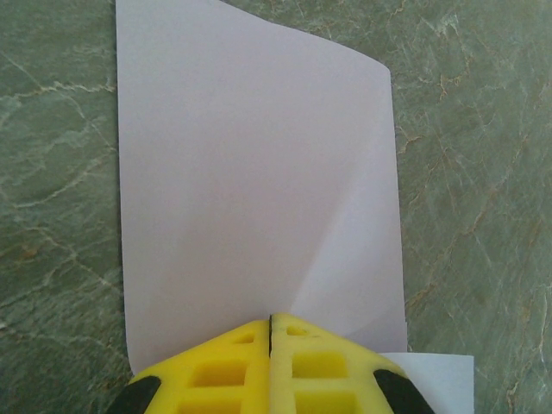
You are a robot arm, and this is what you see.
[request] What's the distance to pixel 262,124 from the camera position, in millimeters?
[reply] around 102 millimeters
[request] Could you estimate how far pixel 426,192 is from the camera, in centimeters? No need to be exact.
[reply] around 15 centimeters
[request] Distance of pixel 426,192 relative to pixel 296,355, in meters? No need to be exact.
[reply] around 0.11 meters
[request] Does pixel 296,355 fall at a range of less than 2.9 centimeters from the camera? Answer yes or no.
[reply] no
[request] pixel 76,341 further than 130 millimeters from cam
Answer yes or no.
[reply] no
